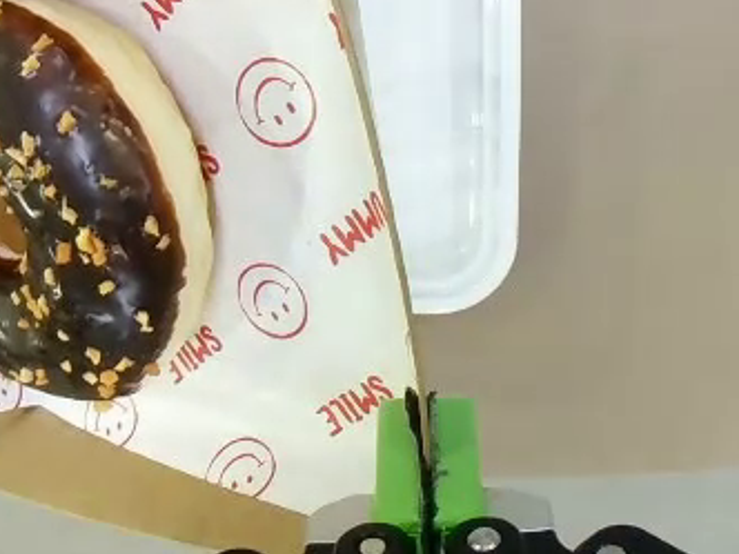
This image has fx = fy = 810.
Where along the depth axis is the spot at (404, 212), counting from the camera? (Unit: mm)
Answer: about 438mm
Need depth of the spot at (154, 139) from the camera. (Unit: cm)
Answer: about 13.8cm
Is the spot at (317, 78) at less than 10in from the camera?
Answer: yes
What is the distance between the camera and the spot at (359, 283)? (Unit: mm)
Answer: about 153mm
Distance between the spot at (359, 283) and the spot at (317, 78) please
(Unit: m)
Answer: about 0.039m
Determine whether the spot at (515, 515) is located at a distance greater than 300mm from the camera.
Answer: no
